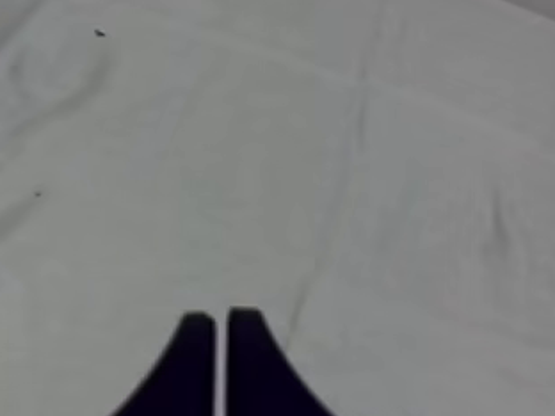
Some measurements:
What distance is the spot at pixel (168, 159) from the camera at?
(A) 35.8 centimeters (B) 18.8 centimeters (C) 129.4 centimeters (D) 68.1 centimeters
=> (A) 35.8 centimeters
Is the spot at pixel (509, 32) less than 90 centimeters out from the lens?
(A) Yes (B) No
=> (A) Yes
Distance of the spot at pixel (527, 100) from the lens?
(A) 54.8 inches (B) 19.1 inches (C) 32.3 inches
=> (B) 19.1 inches
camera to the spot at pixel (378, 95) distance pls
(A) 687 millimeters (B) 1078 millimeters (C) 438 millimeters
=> (C) 438 millimeters
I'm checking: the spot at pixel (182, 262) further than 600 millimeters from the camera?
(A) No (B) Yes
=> (A) No
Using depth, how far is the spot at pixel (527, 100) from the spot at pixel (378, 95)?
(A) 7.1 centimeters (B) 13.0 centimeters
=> (B) 13.0 centimeters
